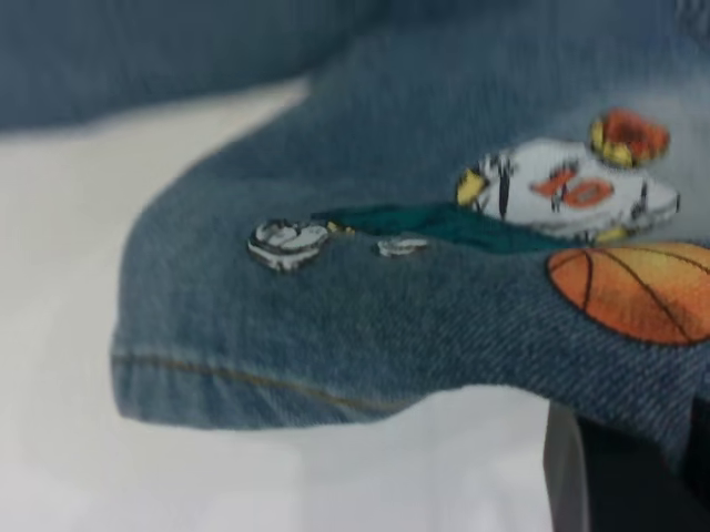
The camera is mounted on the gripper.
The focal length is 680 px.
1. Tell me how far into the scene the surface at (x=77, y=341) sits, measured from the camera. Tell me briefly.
The distance between the lens and the surface at (x=77, y=341) is 30.9 centimetres.
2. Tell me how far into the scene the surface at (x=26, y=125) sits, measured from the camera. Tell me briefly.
The distance between the lens and the surface at (x=26, y=125) is 30.5 centimetres.
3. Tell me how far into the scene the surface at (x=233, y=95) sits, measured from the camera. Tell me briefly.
The distance between the lens and the surface at (x=233, y=95) is 31.2 centimetres.
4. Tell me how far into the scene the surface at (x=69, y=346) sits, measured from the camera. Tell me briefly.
The distance between the lens and the surface at (x=69, y=346) is 30.9 centimetres.
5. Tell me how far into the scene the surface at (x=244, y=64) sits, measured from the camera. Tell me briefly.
The distance between the lens and the surface at (x=244, y=64) is 30.2 centimetres.
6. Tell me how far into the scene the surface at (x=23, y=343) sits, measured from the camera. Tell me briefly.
The distance between the lens and the surface at (x=23, y=343) is 30.8 centimetres.
